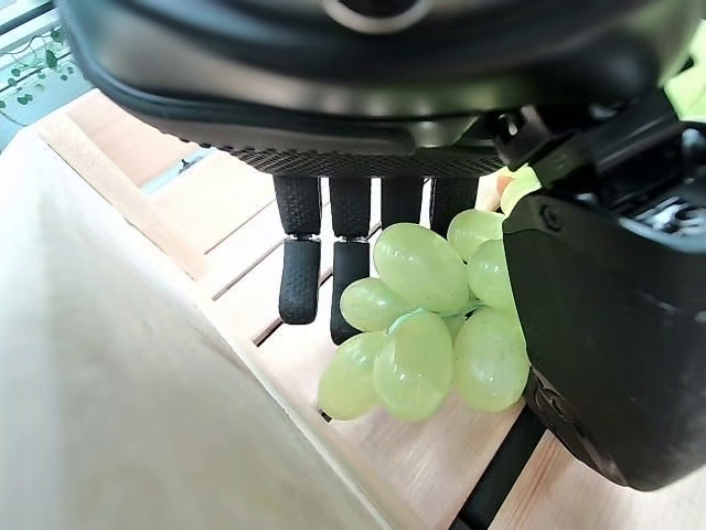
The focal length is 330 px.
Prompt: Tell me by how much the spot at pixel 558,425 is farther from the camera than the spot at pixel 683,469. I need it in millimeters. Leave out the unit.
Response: 24

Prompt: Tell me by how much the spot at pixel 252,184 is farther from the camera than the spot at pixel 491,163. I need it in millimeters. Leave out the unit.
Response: 194

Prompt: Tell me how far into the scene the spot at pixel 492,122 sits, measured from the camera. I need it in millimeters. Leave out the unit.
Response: 63

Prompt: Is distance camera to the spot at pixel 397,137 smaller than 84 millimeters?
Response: yes

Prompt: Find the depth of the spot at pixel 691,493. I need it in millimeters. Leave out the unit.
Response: 121

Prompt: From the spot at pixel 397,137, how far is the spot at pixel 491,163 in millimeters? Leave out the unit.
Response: 32

